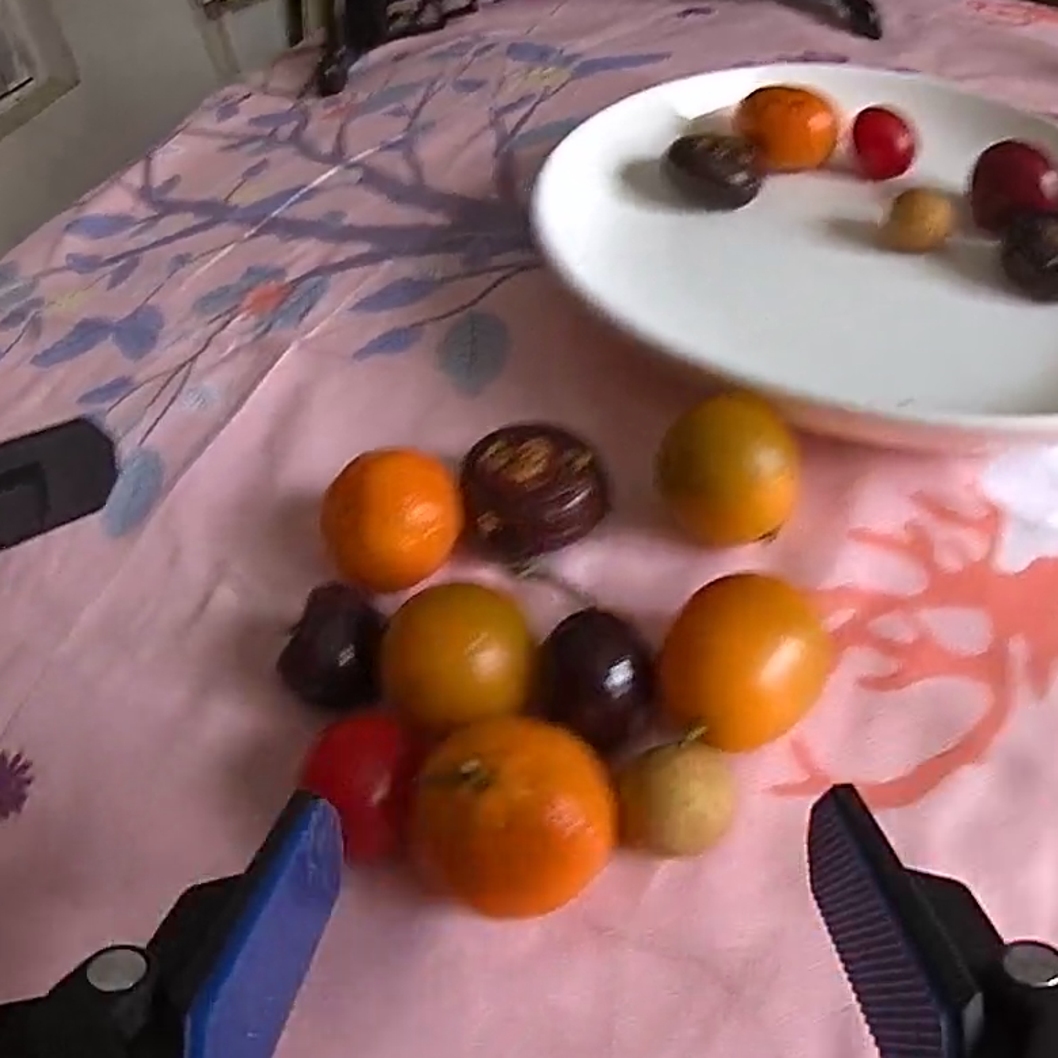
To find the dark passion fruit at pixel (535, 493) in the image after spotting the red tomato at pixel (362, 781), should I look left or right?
right
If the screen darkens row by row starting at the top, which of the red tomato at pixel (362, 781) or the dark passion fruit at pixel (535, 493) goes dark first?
the dark passion fruit
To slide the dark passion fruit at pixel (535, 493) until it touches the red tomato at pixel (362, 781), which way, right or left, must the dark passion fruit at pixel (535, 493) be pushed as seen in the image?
left
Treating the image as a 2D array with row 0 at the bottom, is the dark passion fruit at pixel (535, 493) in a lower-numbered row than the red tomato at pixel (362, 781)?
no
